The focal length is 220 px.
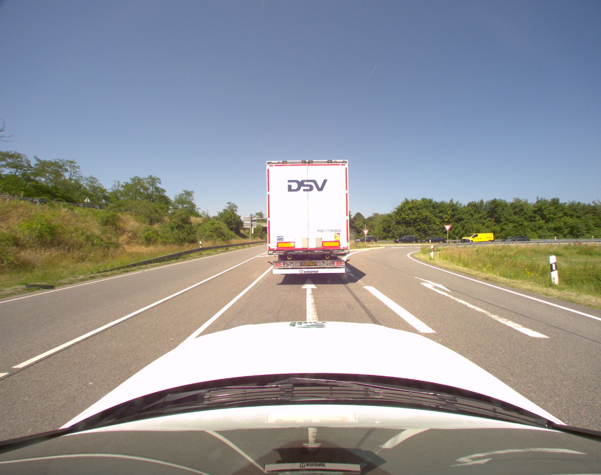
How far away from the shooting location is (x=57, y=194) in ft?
91.9

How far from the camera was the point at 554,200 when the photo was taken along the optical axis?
54.1 metres

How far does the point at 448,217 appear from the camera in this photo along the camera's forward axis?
50520 mm

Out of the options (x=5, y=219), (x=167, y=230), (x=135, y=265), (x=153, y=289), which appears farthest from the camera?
(x=167, y=230)

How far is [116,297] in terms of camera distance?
19.9 feet

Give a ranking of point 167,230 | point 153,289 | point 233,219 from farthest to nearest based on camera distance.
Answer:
point 233,219 > point 167,230 > point 153,289

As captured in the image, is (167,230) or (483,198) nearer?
(167,230)

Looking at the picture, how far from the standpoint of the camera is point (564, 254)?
2907 centimetres

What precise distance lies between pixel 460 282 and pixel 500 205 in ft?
201

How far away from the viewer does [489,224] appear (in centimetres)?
4981

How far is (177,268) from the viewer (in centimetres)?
1185

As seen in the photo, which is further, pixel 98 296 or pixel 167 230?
pixel 167 230

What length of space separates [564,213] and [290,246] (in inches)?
3039

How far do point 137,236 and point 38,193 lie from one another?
15855 mm

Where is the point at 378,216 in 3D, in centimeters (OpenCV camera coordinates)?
(2586, -688, 7846)

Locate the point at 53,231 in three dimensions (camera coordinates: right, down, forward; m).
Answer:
(-14.40, -0.25, 12.91)

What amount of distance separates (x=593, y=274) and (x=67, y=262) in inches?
979

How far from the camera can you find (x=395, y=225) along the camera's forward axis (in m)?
53.1

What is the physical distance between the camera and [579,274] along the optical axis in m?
9.13

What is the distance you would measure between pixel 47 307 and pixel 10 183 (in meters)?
31.6

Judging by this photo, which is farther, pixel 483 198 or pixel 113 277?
pixel 483 198

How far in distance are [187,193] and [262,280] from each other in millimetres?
82832

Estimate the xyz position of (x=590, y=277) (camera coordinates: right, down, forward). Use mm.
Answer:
(11078, 1559, 8706)
